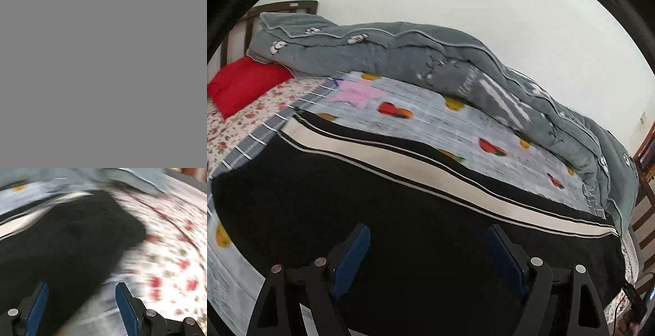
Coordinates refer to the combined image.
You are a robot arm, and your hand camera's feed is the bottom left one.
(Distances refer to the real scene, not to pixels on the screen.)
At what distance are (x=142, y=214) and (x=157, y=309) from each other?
0.710 ft

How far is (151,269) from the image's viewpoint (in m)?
0.200

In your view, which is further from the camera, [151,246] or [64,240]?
[151,246]

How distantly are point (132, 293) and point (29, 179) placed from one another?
46.8 cm

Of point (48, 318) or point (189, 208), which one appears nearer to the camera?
point (48, 318)

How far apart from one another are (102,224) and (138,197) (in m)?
0.247

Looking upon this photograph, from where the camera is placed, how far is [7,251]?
0.184m

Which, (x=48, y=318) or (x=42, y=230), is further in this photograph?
(x=42, y=230)

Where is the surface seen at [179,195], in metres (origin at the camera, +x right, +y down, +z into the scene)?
(0.249, -0.173, 0.382)

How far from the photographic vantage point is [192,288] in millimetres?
207

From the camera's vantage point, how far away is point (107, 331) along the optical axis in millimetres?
145

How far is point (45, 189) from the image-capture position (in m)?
0.392

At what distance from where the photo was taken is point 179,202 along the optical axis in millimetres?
358

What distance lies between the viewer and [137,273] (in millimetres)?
192

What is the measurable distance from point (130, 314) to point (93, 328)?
0.083 m

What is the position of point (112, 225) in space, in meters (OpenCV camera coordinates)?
(0.014, -0.038, 0.200)

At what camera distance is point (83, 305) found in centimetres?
15.6

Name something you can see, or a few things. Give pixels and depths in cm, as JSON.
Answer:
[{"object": "flowered sheet", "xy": [183, 253], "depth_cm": 23.1}, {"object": "pants", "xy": [24, 258], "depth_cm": 17.6}]
